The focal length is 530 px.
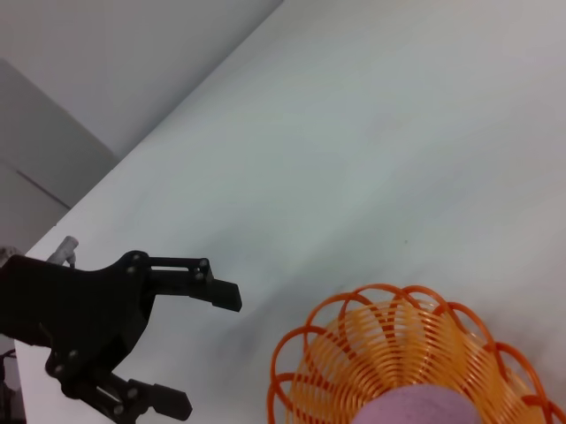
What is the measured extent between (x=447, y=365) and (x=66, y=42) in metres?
0.54

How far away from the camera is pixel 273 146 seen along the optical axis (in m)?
0.50

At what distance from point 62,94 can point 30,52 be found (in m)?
0.06

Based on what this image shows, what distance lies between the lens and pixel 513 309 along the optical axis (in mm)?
290

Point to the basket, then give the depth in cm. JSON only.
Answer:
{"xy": [416, 354], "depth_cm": 28.9}

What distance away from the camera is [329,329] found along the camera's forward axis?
1.011 feet

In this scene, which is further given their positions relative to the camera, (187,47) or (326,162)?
(187,47)

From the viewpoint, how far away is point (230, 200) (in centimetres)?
49.1

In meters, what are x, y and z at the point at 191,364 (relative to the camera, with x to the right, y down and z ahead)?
(-0.071, 0.111, 0.395)

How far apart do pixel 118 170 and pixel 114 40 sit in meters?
0.15

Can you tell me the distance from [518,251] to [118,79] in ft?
1.67

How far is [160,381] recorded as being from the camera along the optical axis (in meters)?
0.40

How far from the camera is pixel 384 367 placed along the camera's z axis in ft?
0.98

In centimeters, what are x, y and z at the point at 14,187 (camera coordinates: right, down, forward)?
(-53.5, -5.0, 105.6)

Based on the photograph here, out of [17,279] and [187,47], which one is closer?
[17,279]

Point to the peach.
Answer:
[424, 411]

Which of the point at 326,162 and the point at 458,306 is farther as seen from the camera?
the point at 326,162

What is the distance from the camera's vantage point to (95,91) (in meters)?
0.64

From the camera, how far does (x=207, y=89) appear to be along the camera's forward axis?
0.65m
